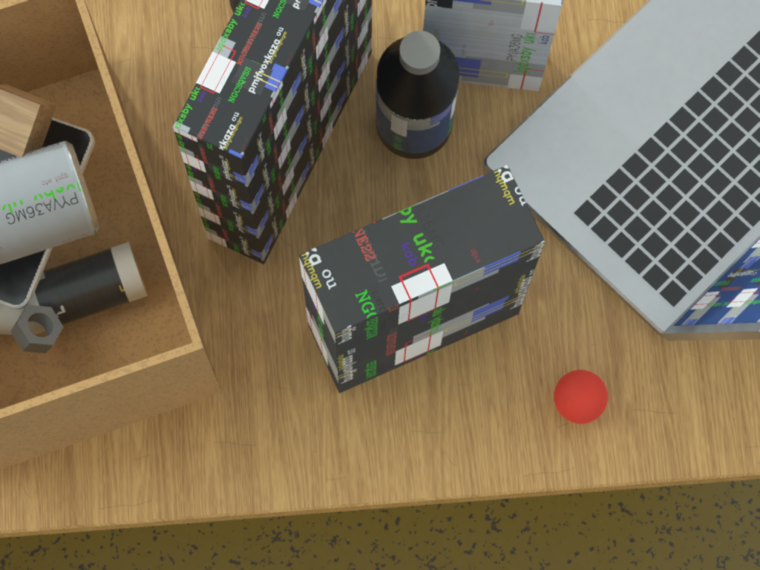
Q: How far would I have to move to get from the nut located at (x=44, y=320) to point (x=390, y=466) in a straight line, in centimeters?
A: 29cm.
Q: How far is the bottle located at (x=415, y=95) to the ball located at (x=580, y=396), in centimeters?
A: 27cm.
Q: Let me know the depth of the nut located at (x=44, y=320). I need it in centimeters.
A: 140cm.
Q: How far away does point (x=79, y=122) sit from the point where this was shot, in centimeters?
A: 149cm.
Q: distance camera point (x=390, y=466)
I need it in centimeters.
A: 143cm.
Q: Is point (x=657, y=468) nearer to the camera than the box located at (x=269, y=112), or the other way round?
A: The box located at (x=269, y=112).
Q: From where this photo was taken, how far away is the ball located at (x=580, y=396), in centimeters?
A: 140cm.
